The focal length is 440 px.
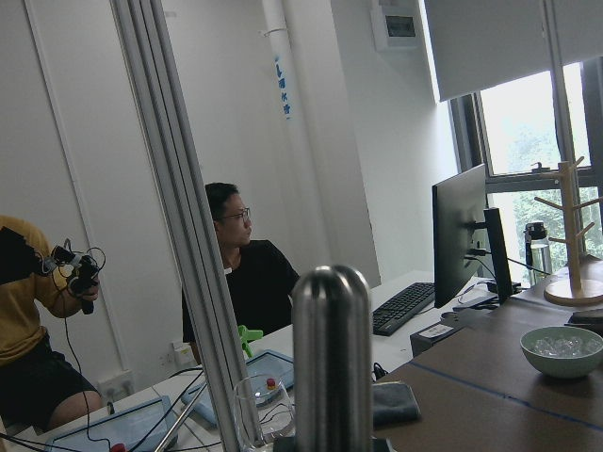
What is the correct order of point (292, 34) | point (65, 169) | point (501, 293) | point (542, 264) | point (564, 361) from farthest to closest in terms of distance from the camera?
point (292, 34)
point (65, 169)
point (542, 264)
point (501, 293)
point (564, 361)

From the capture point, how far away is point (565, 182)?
1.09 m

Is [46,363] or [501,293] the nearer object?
[501,293]

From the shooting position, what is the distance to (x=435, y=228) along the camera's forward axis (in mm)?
1075

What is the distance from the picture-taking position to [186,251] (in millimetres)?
653

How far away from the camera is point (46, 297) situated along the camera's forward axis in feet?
5.32

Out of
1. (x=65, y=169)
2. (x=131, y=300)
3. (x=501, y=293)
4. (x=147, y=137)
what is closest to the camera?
(x=147, y=137)

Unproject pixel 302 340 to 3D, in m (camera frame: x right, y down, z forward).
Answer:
(0.000, 0.030, 0.118)

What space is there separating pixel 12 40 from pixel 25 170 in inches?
26.62

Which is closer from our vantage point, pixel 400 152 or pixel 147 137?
pixel 147 137

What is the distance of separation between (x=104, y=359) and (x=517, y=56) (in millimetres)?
2911

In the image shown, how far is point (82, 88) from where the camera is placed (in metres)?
2.41

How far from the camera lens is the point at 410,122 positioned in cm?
283.4

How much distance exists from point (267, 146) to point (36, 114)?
1.38 metres

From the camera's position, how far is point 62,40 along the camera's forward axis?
92.67 inches

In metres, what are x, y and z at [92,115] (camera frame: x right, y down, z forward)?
(-1.164, -0.630, 2.438)

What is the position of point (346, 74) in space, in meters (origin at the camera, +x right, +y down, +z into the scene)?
(0.253, -0.880, 2.509)

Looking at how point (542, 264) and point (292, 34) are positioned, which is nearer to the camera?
point (542, 264)

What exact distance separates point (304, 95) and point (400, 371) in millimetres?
2192

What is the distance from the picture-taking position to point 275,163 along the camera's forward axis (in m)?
3.08

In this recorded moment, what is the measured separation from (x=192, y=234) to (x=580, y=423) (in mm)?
646

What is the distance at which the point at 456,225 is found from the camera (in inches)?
46.55

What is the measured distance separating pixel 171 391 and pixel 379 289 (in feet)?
3.02
